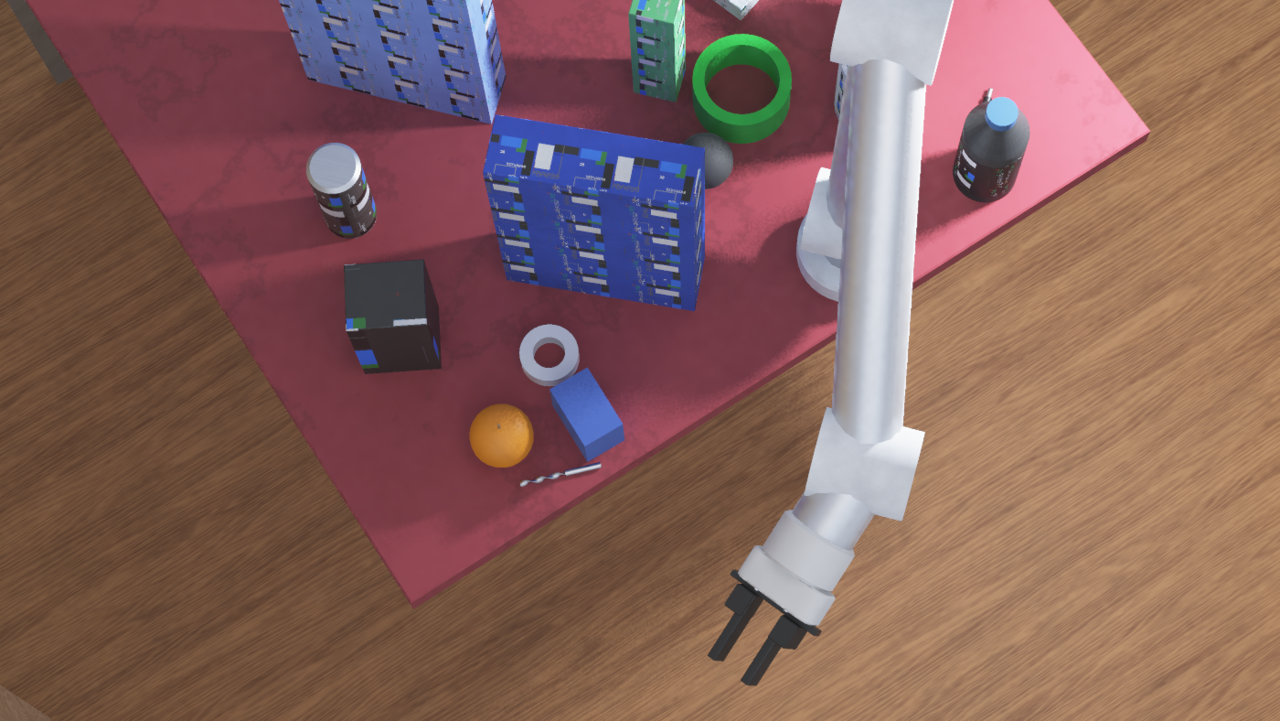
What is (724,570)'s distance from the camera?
3391 mm

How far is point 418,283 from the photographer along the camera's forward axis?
2.38 meters

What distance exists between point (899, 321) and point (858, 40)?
0.802 ft

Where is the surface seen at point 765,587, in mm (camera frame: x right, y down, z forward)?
(111, 200, 2214)

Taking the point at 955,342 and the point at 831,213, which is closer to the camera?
the point at 831,213

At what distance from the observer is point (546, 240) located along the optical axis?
2389 mm

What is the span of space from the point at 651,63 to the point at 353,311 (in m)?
0.40

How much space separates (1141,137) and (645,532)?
42.84 inches

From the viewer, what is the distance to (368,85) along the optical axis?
2566mm

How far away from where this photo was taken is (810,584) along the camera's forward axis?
2194 mm

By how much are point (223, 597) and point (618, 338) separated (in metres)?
1.10

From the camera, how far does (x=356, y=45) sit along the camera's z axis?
2472 millimetres

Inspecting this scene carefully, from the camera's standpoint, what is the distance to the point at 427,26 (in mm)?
2379

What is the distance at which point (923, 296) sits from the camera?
137.79 inches

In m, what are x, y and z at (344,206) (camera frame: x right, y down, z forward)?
(-0.288, -0.150, 2.454)

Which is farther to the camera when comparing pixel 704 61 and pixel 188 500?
pixel 188 500
